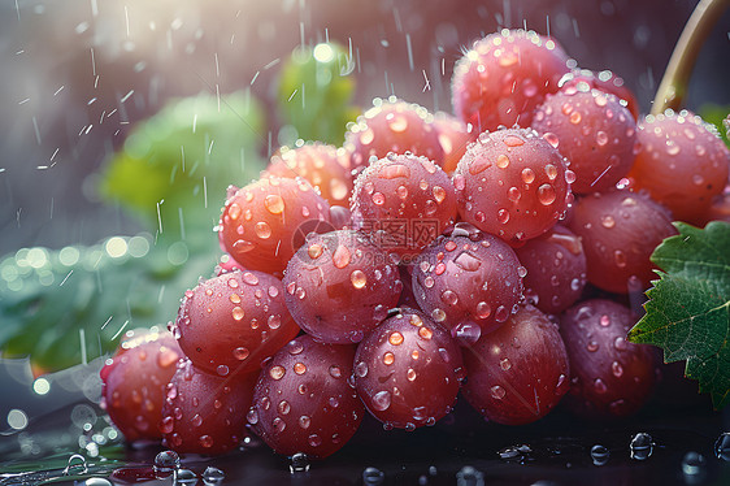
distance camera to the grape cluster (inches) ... 6.9
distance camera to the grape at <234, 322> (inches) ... 6.9
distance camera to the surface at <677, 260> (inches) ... 6.9
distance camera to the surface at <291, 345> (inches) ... 7.1
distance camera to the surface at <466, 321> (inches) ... 6.8
